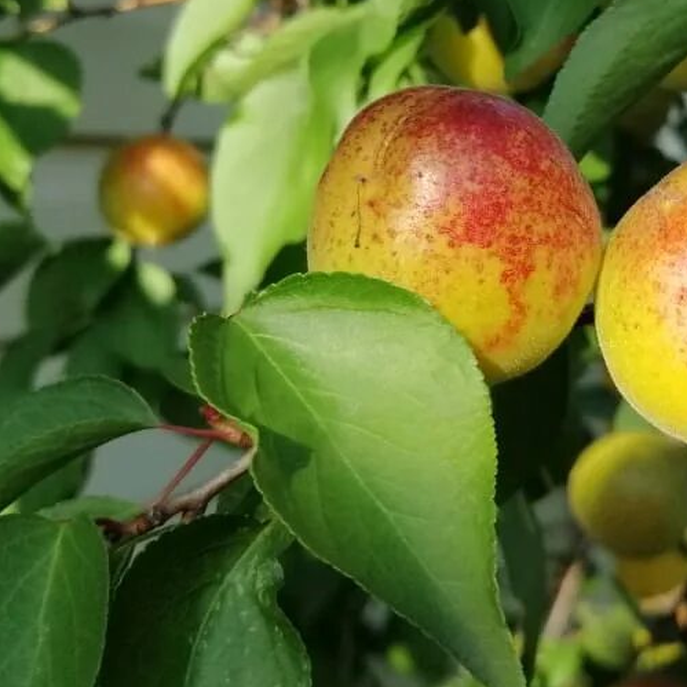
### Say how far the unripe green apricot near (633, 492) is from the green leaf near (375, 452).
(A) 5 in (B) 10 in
(B)

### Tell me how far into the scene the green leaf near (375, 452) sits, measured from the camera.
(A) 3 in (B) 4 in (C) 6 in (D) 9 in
(D)

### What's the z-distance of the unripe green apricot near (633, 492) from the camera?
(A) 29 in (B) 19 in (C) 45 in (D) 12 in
(B)

